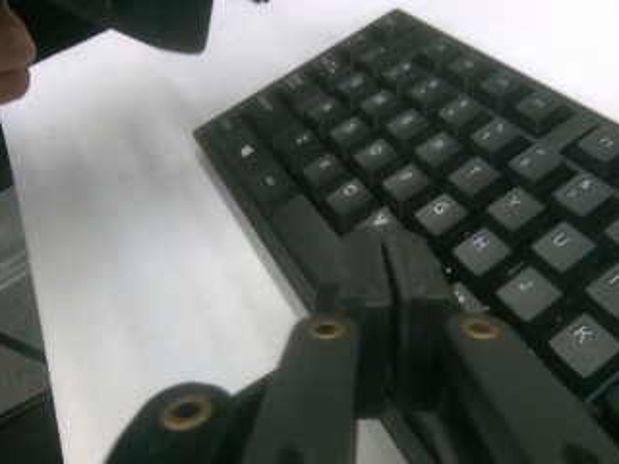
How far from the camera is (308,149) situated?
6.89 inches

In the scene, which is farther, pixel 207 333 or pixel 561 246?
pixel 207 333

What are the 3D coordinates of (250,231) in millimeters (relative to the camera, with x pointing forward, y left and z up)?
(183, 25, 0)

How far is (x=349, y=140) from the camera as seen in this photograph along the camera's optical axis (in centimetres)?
17.1

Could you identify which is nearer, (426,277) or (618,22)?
(426,277)

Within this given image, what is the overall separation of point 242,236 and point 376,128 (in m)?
0.073

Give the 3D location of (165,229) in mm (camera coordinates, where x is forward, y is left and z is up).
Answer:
(197, 65, 1)

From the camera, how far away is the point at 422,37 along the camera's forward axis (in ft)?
0.658

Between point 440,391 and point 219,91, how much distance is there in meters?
0.223

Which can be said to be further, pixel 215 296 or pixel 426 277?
pixel 215 296

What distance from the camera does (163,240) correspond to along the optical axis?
0.193m

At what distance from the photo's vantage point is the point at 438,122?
0.165 metres

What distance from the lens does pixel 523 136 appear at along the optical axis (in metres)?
0.147

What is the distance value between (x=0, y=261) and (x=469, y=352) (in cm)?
141.5

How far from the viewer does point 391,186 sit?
0.492 ft

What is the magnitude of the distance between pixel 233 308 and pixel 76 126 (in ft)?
0.588

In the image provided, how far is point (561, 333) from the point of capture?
10.6 cm
